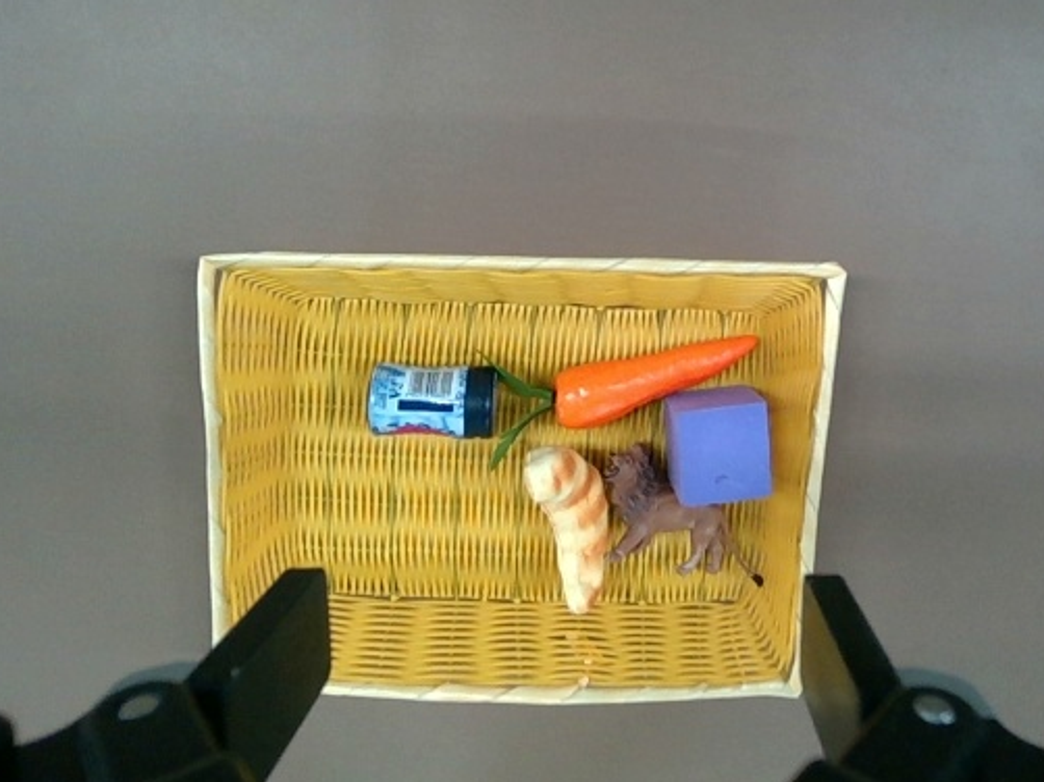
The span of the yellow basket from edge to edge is 38 cm.
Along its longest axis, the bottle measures 8 cm.
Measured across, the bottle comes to 4 cm.
